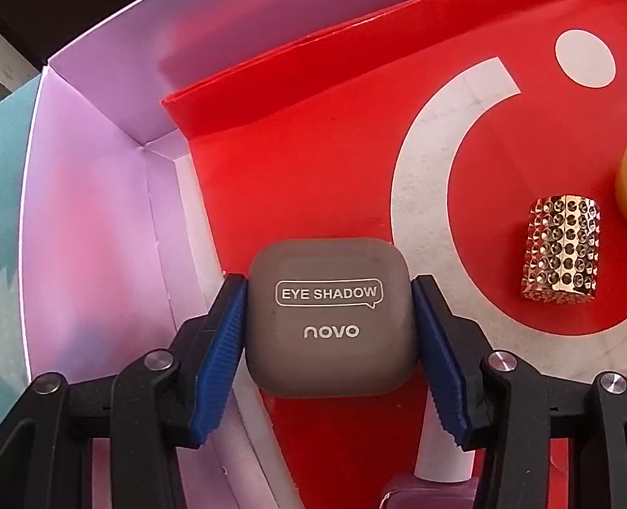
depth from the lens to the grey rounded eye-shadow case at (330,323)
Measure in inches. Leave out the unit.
4.1
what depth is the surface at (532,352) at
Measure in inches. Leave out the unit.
4.5
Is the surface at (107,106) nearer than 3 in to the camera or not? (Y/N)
N
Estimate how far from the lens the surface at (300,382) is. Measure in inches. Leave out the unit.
3.9
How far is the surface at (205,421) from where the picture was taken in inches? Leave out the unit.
2.9
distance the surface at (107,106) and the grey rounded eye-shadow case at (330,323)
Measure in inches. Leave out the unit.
4.6
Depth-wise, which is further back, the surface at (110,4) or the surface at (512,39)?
surface at (110,4)
